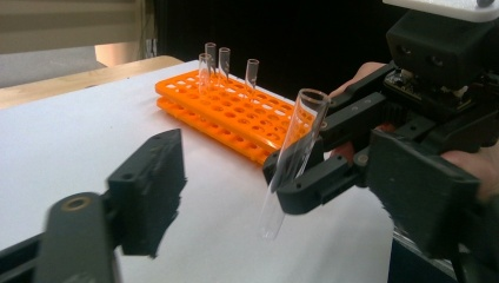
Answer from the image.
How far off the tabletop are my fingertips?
16cm
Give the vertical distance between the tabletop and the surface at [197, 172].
0cm
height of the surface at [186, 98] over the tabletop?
5cm
